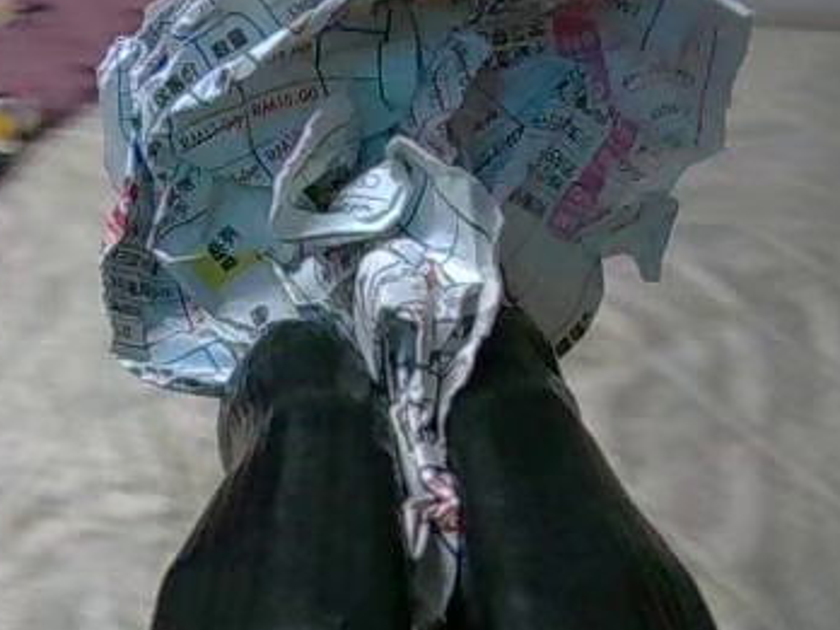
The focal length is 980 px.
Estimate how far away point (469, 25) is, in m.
0.10
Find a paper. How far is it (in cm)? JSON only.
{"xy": [447, 73], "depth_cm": 10.4}
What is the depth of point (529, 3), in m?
0.10
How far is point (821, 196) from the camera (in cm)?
80.3
